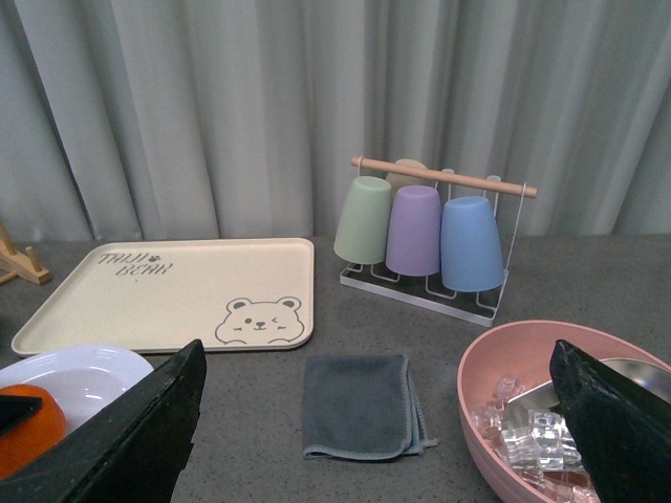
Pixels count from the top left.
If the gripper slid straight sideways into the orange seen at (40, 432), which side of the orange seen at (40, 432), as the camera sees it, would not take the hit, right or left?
left

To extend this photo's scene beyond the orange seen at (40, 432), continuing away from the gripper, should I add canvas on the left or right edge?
left

